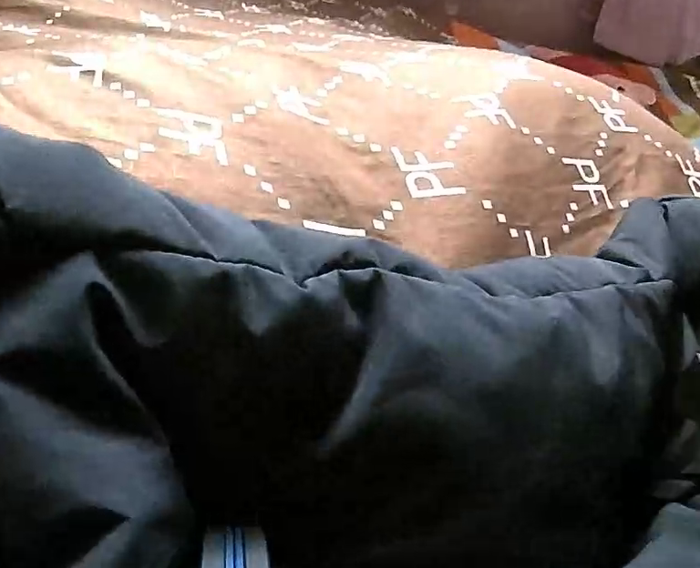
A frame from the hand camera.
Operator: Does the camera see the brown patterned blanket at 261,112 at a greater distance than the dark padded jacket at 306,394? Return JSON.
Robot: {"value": true}
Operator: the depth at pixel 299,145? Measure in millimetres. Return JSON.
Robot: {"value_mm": 238}
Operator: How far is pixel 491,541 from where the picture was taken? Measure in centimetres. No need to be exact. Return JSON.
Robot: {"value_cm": 13}
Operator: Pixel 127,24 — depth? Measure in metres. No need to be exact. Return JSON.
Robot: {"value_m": 0.36}
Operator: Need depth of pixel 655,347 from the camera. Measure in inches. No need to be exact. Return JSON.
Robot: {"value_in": 6}
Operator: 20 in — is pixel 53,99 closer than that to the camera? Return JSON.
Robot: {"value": true}
